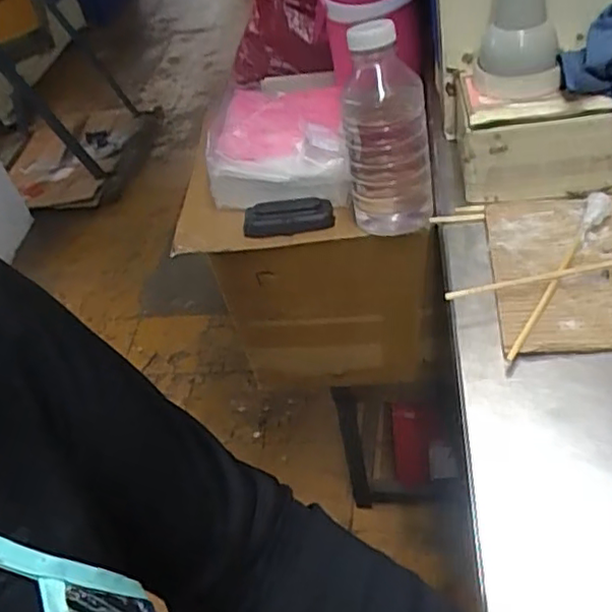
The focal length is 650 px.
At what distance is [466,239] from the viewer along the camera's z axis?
2.069ft

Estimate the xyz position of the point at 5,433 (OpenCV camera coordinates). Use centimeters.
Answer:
(-9.4, 4.0, 20.2)

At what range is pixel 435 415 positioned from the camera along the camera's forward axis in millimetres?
1080

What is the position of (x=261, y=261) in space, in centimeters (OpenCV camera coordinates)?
(-5.5, -5.5, 79.9)

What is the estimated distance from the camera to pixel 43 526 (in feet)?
0.68

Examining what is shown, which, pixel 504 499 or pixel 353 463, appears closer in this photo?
pixel 504 499

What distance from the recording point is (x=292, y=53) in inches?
39.75

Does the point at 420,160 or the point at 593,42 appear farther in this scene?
the point at 420,160

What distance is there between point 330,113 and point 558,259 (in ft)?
1.16

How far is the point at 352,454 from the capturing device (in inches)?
46.94

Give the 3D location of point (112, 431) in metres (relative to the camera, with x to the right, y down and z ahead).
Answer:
(-0.075, 0.049, 0.252)

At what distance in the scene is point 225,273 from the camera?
829 millimetres

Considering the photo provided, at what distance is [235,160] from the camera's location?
0.81 meters

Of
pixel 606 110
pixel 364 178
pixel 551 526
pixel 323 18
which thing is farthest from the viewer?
pixel 323 18

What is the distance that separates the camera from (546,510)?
406mm

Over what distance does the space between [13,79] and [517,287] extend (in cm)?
215.1

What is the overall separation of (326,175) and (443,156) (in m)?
0.15

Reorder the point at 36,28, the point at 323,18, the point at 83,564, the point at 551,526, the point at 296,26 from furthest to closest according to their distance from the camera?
1. the point at 36,28
2. the point at 296,26
3. the point at 323,18
4. the point at 551,526
5. the point at 83,564

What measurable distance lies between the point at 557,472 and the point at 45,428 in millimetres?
329

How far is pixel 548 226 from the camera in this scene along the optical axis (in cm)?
57.7

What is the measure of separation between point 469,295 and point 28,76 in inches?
84.96

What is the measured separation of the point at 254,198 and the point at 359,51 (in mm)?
227

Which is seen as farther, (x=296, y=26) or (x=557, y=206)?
(x=296, y=26)
